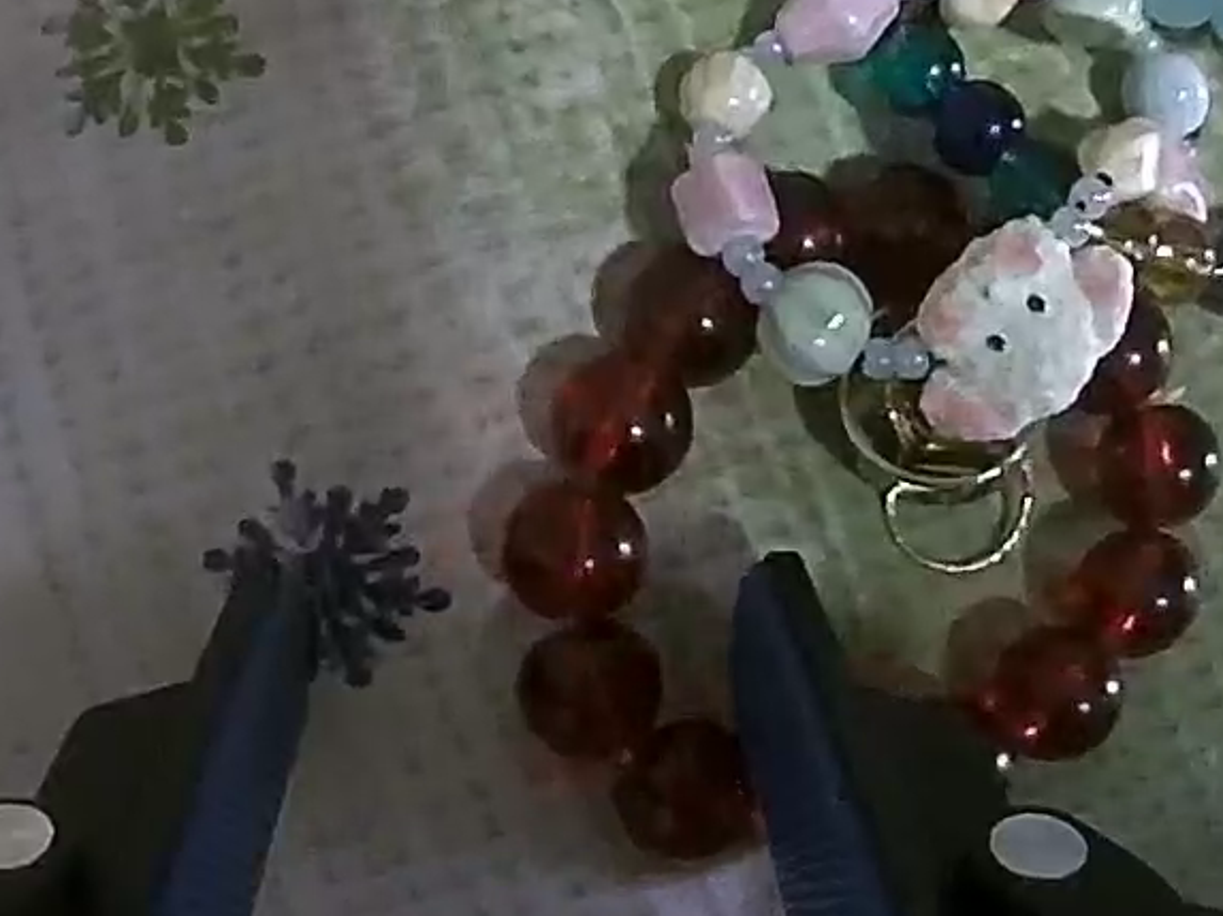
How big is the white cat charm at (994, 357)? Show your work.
True size ~ 2.2 cm
Edges: (943, 437), (1070, 241)
Apparent size = sqrt((1070 - 943)**2 + (437 - 241)**2) = 234 px
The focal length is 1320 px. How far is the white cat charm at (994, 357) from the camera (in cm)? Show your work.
Distance = focal length * true size / apparent size = 1320 * 2.2 / 234 = 12.4 cm
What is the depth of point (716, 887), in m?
0.112
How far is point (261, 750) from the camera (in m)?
0.099
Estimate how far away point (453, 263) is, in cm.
12.9
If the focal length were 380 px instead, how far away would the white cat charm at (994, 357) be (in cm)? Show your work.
Distance = focal length * true size / apparent size = 380 * 2.2 / 234 = 3.6 cm
